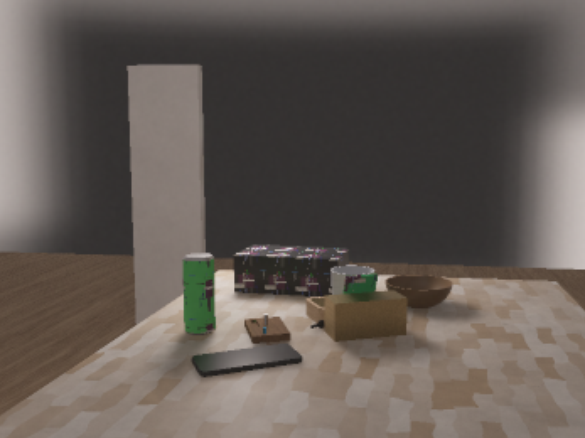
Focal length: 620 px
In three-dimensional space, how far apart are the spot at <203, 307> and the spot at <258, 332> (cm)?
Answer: 11
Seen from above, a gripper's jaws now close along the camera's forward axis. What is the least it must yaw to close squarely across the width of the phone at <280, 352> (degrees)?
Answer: 20
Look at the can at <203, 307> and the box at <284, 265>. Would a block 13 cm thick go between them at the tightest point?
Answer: yes
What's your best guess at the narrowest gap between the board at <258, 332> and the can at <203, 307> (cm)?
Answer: 5
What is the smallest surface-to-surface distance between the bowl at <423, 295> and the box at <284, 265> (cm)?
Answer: 10
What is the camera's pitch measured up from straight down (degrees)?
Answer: 83
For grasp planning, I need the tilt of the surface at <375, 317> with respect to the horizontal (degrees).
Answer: 90
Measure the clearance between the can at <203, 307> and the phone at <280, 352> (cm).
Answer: 11
